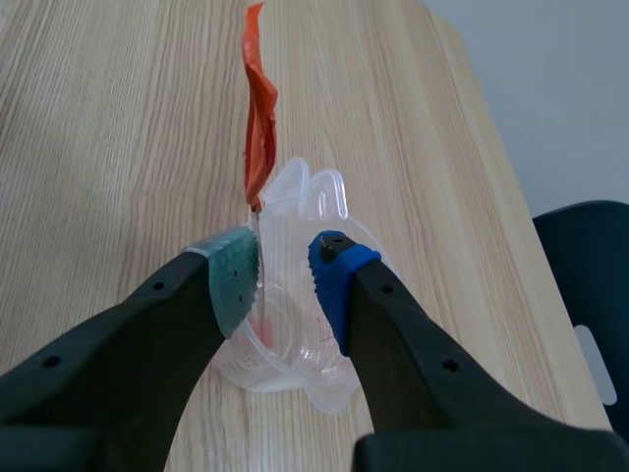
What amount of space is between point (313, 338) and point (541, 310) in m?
0.30

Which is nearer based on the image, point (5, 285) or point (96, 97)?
point (5, 285)

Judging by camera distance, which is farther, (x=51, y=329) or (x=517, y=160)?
(x=517, y=160)

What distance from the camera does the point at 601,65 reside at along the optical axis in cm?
59.7

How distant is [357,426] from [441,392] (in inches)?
8.68

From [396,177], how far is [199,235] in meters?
0.22

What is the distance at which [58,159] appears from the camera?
0.767ft

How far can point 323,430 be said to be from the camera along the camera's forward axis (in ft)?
0.79

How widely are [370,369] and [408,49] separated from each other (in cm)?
55.5

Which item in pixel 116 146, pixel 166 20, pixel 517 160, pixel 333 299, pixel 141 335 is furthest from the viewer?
pixel 517 160

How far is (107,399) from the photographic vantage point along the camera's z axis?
0.07 metres

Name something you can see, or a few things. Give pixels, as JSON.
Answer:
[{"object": "beaker", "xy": [319, 192]}, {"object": "orange spatula", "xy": [257, 148]}]

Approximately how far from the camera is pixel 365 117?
41.7cm

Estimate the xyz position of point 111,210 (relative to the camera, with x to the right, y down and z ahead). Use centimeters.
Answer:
(-13.0, -1.4, 23.6)

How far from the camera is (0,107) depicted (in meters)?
0.23

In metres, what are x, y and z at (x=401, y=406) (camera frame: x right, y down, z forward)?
(0.015, 0.032, 0.072)

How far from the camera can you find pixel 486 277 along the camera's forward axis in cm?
39.8

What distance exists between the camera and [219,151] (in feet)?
0.98
